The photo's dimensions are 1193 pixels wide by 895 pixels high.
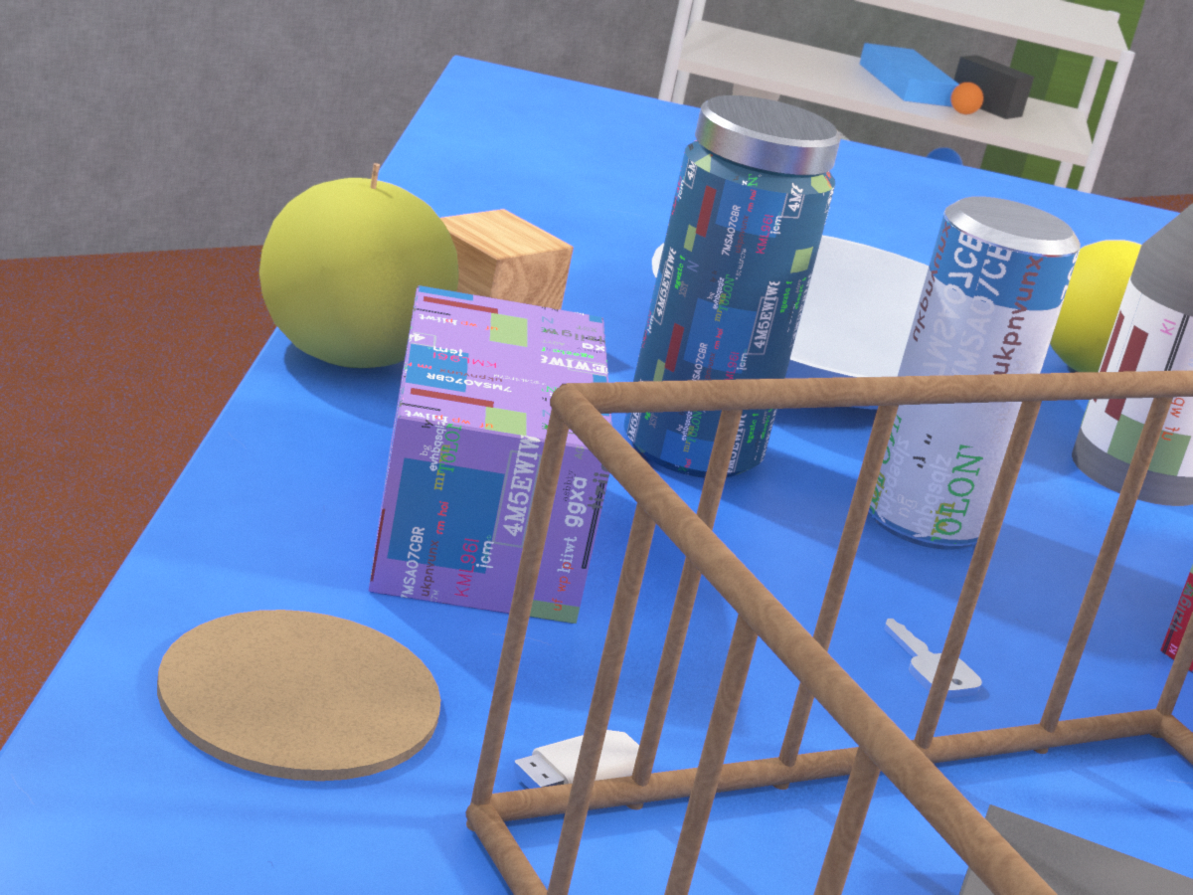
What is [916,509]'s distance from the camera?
78.0 cm

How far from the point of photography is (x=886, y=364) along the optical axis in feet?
3.115

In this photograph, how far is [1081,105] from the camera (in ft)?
9.233

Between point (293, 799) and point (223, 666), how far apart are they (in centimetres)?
6.3

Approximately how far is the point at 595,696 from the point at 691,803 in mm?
50

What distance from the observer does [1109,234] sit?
1237mm

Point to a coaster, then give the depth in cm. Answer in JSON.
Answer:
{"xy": [298, 695], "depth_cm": 60.4}

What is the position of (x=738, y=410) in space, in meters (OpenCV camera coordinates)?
(0.039, -0.010, 0.535)

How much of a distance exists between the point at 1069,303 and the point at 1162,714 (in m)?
0.328

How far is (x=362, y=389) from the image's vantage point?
2.686 feet

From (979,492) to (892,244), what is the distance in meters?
0.380

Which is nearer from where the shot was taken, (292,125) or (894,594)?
(894,594)

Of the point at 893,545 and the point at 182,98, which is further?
the point at 182,98

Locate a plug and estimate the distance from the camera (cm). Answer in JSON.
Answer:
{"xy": [564, 759], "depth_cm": 59.5}

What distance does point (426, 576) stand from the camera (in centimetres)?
67.1

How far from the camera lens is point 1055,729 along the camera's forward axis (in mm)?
663

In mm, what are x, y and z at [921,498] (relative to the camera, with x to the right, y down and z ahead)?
(128, 20, 778)

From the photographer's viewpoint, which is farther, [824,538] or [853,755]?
[824,538]

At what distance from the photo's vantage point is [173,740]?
57.8 cm
